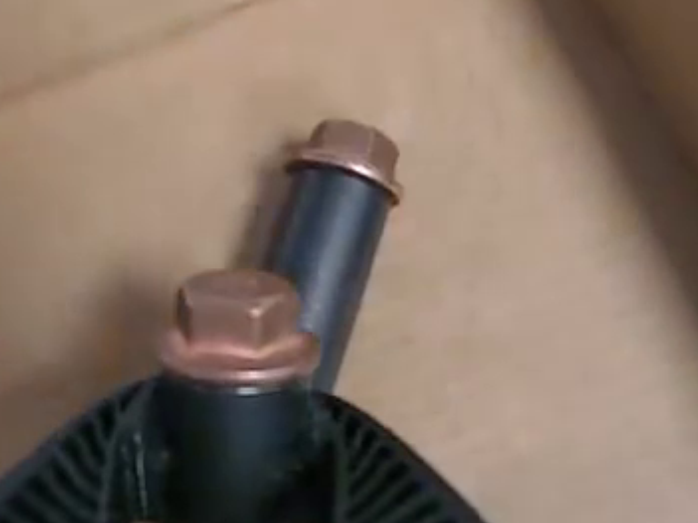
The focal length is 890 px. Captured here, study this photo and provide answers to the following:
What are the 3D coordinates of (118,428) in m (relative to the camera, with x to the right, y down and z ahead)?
(-0.028, 0.021, 0.109)

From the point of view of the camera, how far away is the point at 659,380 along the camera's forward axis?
14.5 centimetres

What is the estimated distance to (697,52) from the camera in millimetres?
141

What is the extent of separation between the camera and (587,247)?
0.153 meters

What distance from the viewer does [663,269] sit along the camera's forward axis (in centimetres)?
15.1

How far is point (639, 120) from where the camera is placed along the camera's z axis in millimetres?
160

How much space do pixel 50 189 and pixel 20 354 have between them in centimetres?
3.3

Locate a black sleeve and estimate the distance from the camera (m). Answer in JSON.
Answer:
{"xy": [225, 508], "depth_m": 0.112}

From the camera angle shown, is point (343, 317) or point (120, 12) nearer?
point (343, 317)

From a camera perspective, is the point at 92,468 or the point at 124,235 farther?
the point at 124,235

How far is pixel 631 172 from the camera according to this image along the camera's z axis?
6.19 inches

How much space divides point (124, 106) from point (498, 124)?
0.237 feet

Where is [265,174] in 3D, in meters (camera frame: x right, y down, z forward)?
(-0.016, -0.016, 0.166)

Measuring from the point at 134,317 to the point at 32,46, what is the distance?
2.20 inches

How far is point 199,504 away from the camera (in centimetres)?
11.2

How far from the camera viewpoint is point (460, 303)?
0.502 feet

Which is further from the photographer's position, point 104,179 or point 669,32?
point 104,179

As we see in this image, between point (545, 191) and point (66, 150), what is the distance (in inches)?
3.59
